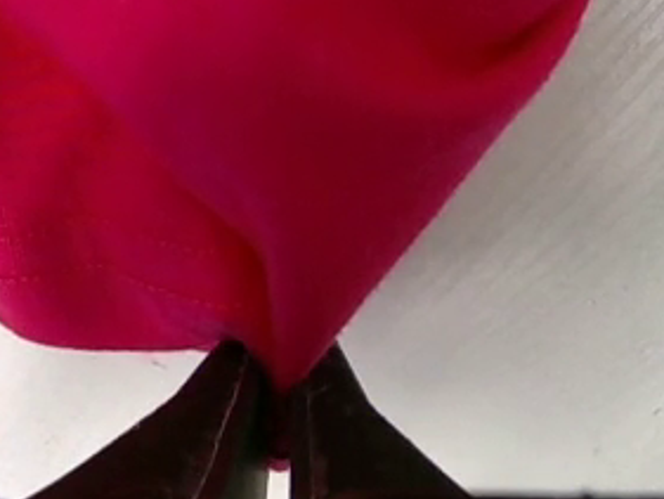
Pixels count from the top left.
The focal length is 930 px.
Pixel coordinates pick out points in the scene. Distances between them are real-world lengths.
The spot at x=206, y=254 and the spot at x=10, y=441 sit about 81 mm from each other.
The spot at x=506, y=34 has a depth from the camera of 128 mm.
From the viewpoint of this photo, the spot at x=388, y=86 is 130 mm away.
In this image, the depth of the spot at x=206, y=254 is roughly 148 mm.
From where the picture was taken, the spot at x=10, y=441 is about 199 mm away.
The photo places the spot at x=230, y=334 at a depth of 143 mm.
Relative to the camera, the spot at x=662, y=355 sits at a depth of 158 mm.
